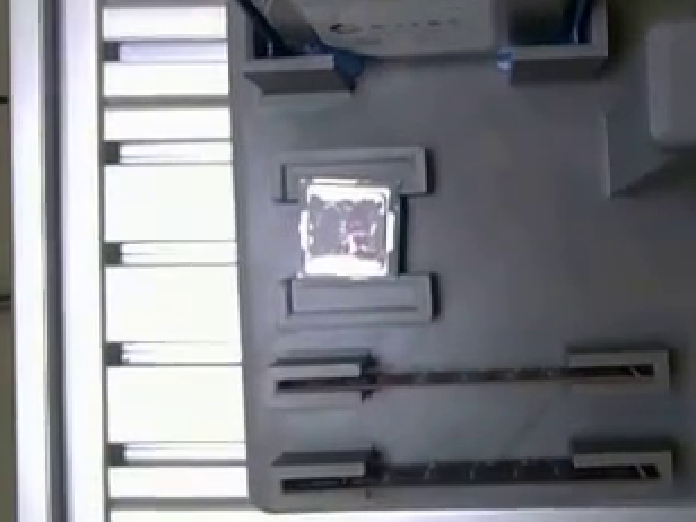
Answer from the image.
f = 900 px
For this image, determine the depth of the surface at x=679, y=251. A rough figure will do.
About 32 centimetres
I want to know how far the surface at x=670, y=333 is from the camera. A rough figure will do.
About 32 centimetres
Depth comparison between the surface at x=102, y=150 and the surface at x=317, y=3: which is farther?
The surface at x=102, y=150
How far is it from the surface at x=679, y=251 over to the surface at x=468, y=59? A rough figure will do.
About 11 centimetres
Looking at this photo, what's the depth of the surface at x=111, y=502? A rough figure will do.
About 37 centimetres
depth of the surface at x=507, y=245
A rough figure will do.
About 33 centimetres
What's the distance from my viewpoint to the surface at x=468, y=59? A rough figure will do.
About 34 centimetres
How far is the surface at x=111, y=502 located from the surface at x=507, y=245? A rough figure will do.
About 19 centimetres
